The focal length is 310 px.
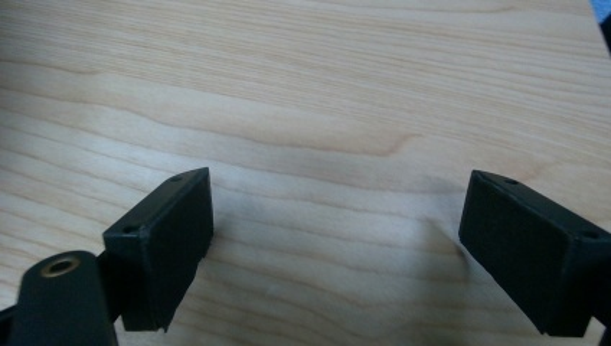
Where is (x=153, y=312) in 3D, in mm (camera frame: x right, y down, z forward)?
(-30, 28, 62)

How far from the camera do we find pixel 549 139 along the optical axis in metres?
0.124

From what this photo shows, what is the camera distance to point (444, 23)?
0.156 m

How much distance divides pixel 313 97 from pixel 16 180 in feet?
0.363

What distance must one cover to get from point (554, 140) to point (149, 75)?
0.168 m

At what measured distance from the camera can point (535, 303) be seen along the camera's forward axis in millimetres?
68

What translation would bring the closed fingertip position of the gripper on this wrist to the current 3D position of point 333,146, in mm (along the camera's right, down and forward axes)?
(2, -16, 6)

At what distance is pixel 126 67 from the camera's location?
134 millimetres

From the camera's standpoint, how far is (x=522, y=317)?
9.3 centimetres

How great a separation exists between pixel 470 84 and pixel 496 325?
0.317 ft

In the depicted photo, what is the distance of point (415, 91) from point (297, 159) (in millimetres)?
61

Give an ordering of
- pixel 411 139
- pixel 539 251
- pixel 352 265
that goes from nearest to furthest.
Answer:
pixel 539 251 < pixel 352 265 < pixel 411 139

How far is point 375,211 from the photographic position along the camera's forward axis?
10.7 centimetres

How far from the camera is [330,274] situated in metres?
0.097

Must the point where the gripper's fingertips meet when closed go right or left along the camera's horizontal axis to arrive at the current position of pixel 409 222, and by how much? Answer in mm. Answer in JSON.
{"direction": "right", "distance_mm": 27}

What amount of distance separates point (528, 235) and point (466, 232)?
0.030 m

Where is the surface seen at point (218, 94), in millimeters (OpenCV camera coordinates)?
(-36, -32, 129)

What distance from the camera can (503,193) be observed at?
75 millimetres

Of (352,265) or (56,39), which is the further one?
(56,39)

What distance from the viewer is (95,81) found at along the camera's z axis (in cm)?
13.0

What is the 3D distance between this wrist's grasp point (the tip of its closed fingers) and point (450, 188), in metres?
0.043

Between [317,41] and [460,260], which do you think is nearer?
[460,260]

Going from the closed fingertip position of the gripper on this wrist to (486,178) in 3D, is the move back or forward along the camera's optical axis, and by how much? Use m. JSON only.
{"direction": "back", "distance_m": 0.030}

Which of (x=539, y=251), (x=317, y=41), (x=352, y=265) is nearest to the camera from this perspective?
(x=539, y=251)

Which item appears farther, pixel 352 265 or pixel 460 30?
pixel 460 30

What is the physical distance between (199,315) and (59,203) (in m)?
0.061

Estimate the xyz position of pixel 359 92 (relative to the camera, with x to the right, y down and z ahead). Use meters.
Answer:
(0.023, -0.034, 0.132)
